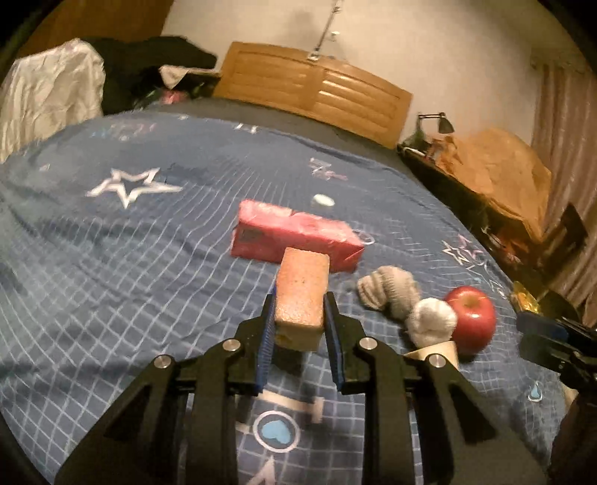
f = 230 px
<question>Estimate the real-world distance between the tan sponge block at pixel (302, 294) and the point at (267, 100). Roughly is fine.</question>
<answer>1751 millimeters</answer>
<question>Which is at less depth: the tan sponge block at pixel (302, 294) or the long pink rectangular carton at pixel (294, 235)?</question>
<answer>It's the tan sponge block.</answer>
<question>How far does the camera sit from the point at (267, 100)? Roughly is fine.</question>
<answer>About 1442 millimeters from the camera.</answer>
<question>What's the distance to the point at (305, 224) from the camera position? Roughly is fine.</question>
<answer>Maybe 225 millimeters.</answer>
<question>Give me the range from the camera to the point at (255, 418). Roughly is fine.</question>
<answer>102 millimeters or so.</answer>
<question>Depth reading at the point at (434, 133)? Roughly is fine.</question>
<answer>Its depth is about 1455 millimeters.</answer>
